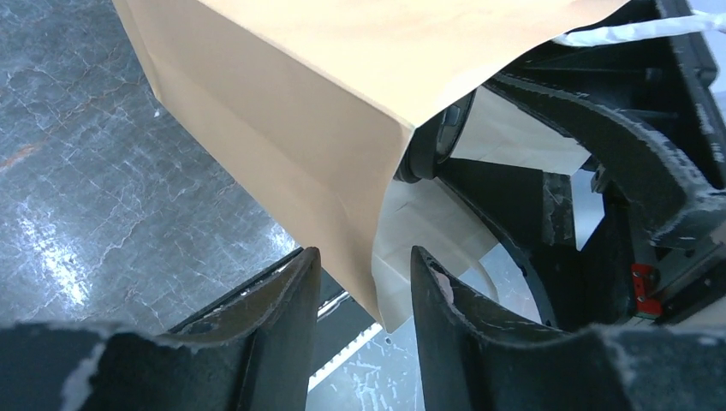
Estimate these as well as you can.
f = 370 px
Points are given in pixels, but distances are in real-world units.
Between pixel (x=20, y=124) and pixel (x=579, y=63), the distance is 13.3 inches.
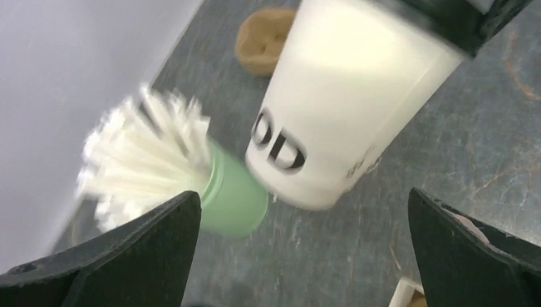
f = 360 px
Between pixel (x=231, y=41) and pixel (x=237, y=24), the distance is 1.6 inches.
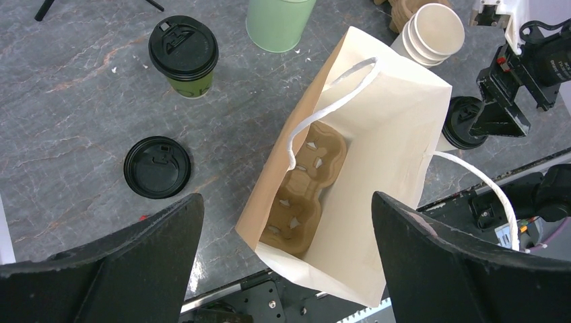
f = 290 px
Between pixel (x=168, y=308) and pixel (x=412, y=218), the distance is 3.7 inches.
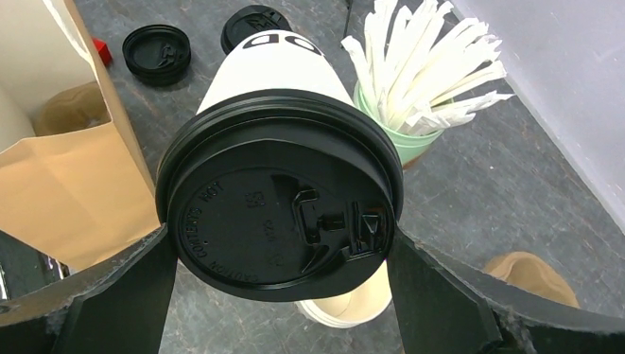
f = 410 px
Between pixel (x=456, y=215) and pixel (x=314, y=116), the distance is 19.6 inches.
